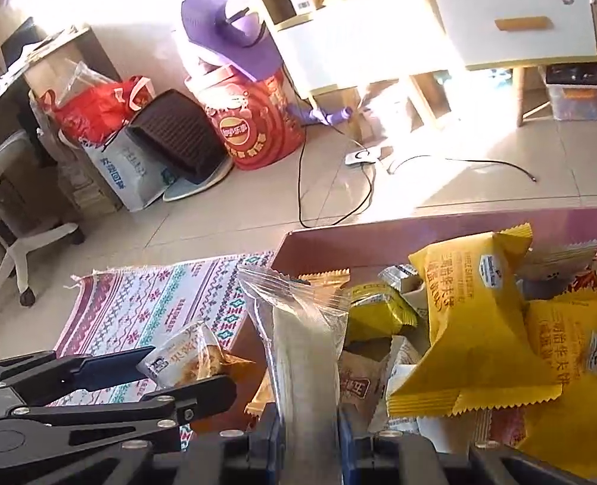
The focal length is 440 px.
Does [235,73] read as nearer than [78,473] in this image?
No

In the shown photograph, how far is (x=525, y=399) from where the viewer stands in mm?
150

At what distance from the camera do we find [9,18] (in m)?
1.538

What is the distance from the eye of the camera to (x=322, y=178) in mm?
1183

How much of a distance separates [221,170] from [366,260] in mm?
1163

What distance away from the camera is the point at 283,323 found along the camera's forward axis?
0.139m

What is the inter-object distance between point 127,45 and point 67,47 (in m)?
0.243

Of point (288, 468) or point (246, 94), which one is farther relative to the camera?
point (246, 94)

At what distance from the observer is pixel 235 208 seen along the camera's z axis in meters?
1.269

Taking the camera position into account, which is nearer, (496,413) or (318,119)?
(496,413)

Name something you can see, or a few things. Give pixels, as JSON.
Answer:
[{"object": "long clear-wrapped white bun", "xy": [305, 348]}]

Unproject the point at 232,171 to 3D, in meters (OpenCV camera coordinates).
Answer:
(-0.217, -0.237, 1.453)

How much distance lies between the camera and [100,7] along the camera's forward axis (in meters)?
1.390

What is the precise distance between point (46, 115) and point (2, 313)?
2.622 ft

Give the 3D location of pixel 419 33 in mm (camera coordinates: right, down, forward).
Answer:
(278, -507, 949)

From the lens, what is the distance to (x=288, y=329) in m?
0.139

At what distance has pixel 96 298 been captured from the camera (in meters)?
0.512

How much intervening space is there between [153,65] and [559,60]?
133.4 cm
